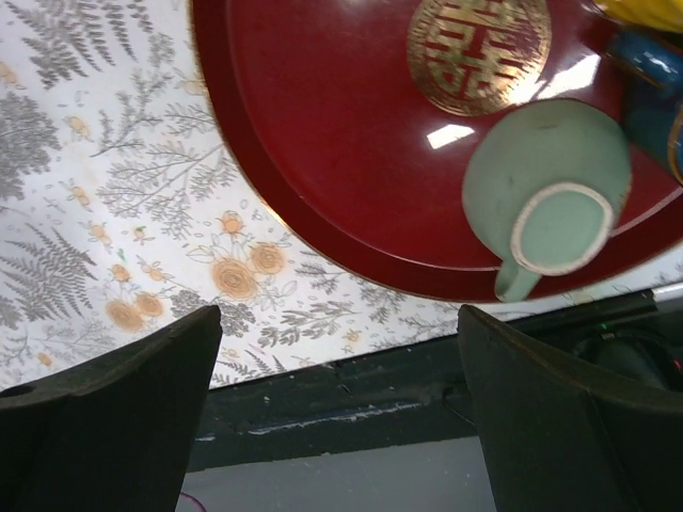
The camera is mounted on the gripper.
- How much lateral travel brings the tool tip in line with the mug near 546,186? [meters]
= right: 0.094
- How much lateral travel brings the tool tip in line with the red tray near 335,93? [meters]
= left: 0.003
- How much lateral travel brings the tool tip in line with the handle near 515,282? [meters]
= right: 0.098
